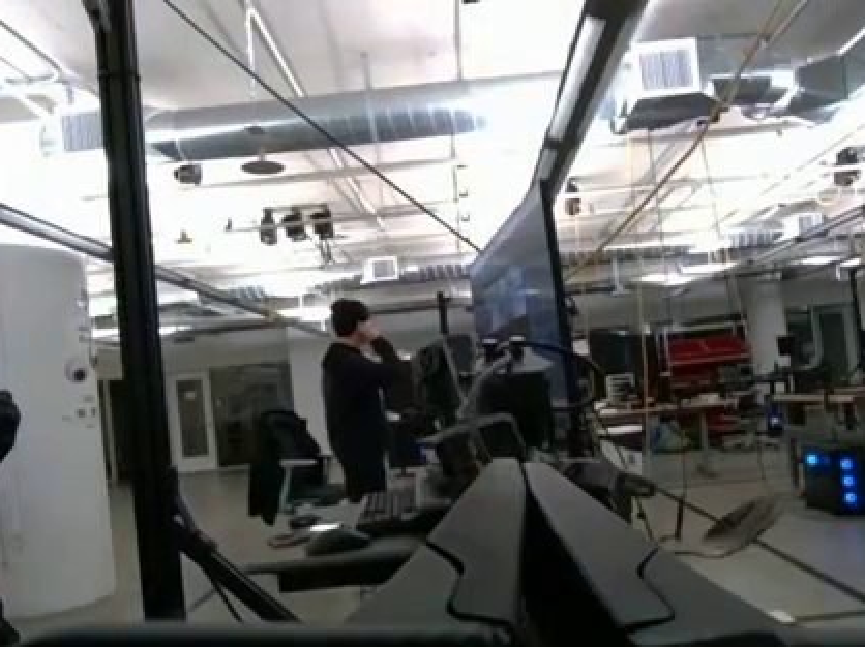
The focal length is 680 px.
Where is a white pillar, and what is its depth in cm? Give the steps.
Position in the image: (760, 292)
Endpoints: (759, 281), (772, 369)
Size in the image = √((772 - 759)² + (369 - 281)²) = 89 px
Physical size ≈ 71.0 cm
Depth = focal length · physical size / size in the image = 680 · 71.0 / 89 = 542.5 cm
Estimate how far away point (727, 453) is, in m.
5.438
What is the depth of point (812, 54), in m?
3.747
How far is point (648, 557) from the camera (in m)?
0.072
